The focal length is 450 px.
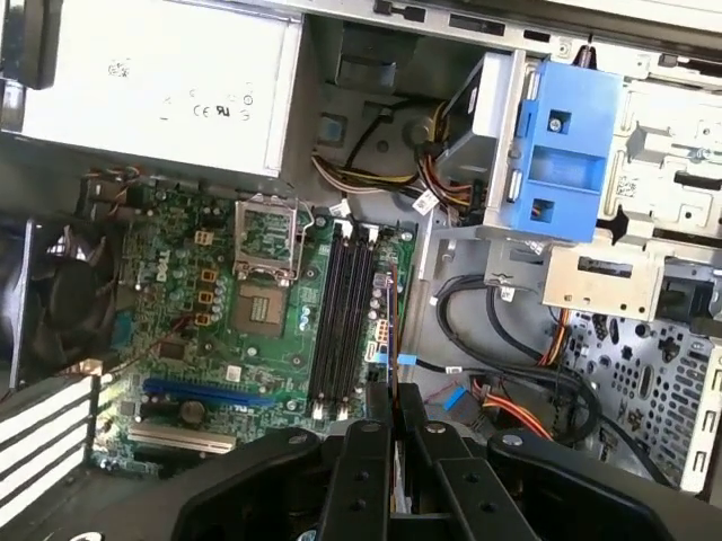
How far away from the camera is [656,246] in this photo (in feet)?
0.751

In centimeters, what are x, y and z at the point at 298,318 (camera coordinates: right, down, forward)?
(-5.3, 3.6, 37.5)

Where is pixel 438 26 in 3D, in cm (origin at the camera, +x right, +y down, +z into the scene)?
(3.7, -11.9, 21.2)

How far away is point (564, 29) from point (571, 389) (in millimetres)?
257

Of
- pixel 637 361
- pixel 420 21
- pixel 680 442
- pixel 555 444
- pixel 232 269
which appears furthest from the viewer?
pixel 232 269

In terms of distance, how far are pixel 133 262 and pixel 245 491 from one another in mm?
326

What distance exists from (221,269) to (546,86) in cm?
27.3

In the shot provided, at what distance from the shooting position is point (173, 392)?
372 millimetres

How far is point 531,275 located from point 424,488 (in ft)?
0.852

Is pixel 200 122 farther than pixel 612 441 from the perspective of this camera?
No

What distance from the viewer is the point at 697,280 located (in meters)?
0.244

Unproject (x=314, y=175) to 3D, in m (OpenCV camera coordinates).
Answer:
(-0.040, -0.084, 0.374)

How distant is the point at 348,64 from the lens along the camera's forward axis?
0.226m

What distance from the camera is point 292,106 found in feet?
0.746

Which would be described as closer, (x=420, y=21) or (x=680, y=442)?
(x=420, y=21)

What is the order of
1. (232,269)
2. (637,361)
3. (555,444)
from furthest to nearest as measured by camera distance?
(232,269), (637,361), (555,444)

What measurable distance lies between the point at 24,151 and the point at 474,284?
1.048 ft

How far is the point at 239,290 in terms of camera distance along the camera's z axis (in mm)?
371

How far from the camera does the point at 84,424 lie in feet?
1.205

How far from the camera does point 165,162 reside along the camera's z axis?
0.238m

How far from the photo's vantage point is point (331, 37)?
0.803ft

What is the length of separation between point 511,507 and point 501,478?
2.8 cm

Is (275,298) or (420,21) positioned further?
(275,298)
